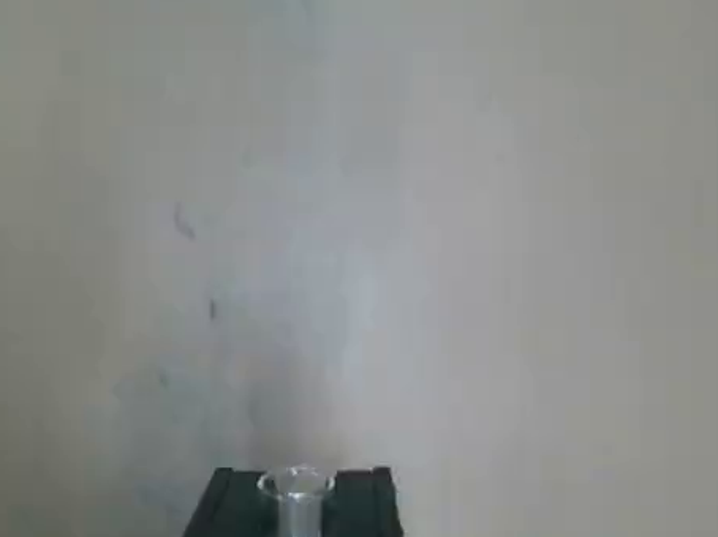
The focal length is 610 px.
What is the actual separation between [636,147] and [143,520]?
0.248 metres

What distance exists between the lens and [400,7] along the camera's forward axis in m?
0.268

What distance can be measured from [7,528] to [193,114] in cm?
16.8

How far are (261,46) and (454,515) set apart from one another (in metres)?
0.201

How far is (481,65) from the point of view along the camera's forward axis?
267mm

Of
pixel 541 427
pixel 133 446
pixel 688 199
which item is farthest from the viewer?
pixel 688 199

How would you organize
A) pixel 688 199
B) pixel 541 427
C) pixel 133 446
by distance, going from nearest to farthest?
pixel 133 446 → pixel 541 427 → pixel 688 199

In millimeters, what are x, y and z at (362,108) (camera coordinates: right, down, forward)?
(1, -65, 255)

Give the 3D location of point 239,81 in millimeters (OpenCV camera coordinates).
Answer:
(-48, -75, 251)

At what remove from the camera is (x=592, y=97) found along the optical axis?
271 millimetres

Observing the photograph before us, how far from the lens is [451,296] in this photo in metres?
0.243

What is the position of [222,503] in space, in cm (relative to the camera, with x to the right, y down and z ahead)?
(-2.8, 4.8, 12.1)

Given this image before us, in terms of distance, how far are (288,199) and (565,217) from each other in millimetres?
114

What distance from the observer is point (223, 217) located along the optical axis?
23.8 centimetres

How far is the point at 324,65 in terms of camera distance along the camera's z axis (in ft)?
0.844

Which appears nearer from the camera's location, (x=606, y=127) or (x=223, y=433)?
(x=223, y=433)

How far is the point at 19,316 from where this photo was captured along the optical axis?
0.719 ft

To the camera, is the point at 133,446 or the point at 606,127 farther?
the point at 606,127

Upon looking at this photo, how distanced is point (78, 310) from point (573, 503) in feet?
0.659

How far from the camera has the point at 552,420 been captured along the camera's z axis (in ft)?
0.777

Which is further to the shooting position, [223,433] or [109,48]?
[109,48]

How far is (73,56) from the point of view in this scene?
9.60 inches

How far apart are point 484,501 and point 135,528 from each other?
0.128 meters
